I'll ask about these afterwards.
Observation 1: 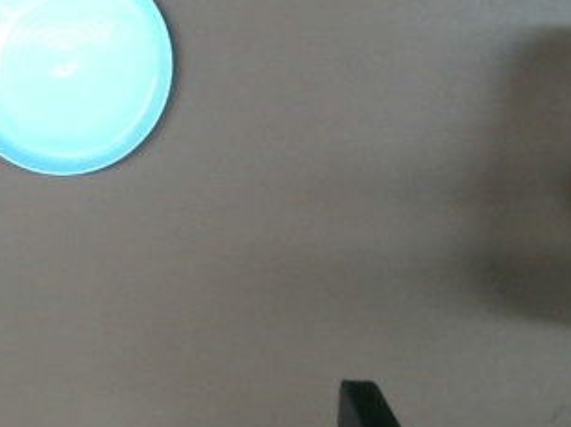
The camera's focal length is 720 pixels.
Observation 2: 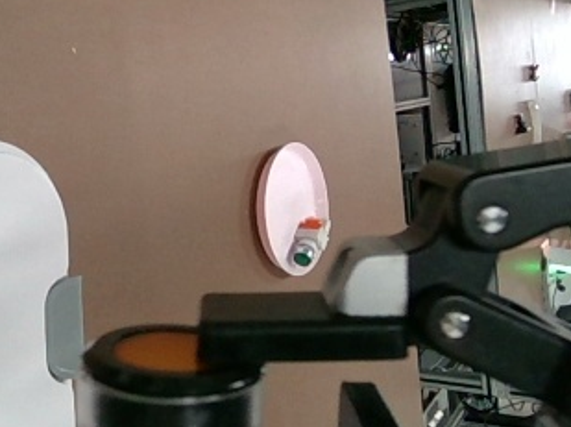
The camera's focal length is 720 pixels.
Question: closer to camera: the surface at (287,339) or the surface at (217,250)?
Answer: the surface at (287,339)

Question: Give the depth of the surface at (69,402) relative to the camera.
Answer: 17.4 inches

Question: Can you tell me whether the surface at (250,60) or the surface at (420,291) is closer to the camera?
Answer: the surface at (420,291)

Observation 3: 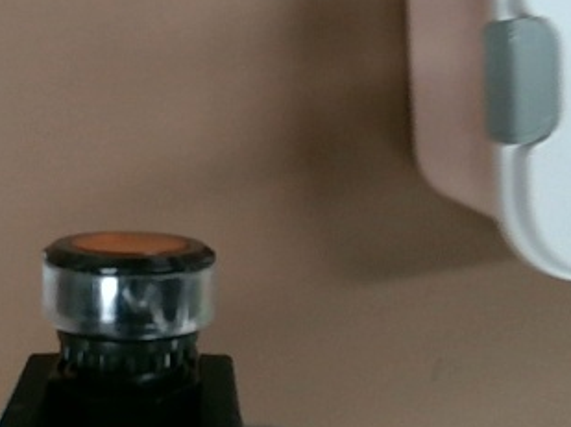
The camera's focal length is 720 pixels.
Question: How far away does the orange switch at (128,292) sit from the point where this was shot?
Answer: 5.4 inches

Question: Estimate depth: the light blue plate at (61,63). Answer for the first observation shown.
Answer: 22.8 inches

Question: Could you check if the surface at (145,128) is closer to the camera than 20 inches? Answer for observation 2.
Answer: no

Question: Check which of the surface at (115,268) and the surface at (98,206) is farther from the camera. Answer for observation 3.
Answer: the surface at (98,206)

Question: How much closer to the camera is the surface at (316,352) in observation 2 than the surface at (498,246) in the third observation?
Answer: 15.7 inches

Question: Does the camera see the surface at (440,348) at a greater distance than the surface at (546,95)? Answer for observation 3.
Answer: yes

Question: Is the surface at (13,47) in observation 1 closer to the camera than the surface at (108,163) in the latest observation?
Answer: no

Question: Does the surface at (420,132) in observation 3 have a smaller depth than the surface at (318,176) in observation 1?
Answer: yes

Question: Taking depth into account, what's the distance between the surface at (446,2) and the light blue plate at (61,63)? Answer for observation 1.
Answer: 13.0 inches

